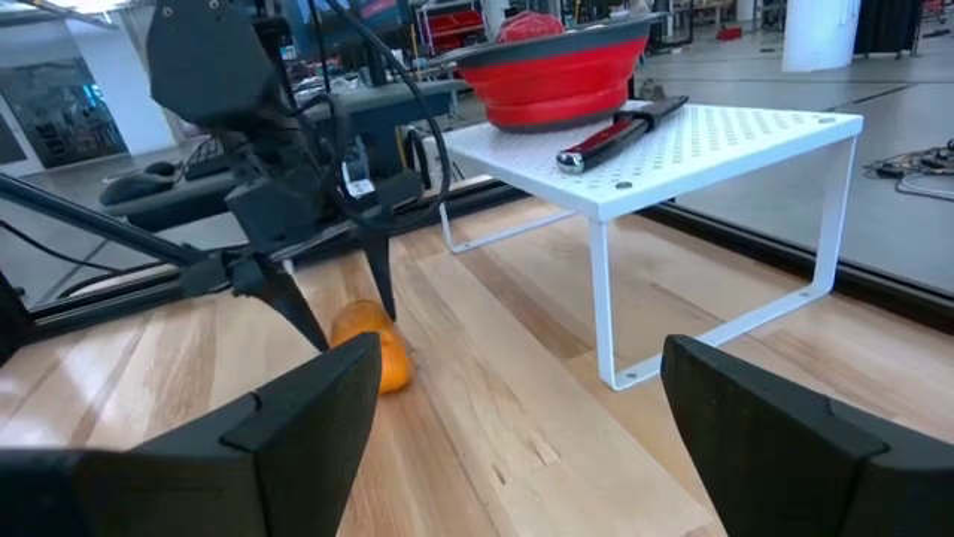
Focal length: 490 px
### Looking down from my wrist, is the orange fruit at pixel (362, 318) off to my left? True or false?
true

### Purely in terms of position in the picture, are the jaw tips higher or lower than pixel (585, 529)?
higher

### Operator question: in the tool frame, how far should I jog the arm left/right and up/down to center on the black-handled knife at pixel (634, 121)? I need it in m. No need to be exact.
right 0.11m, up 0.03m

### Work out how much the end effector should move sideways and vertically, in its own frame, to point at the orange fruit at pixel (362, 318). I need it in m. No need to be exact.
left 0.10m, down 0.11m

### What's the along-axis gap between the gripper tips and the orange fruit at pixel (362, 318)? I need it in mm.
242mm

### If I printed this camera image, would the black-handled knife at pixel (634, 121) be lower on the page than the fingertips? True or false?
false

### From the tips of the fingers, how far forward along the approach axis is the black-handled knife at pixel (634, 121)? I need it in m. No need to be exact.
0.28m

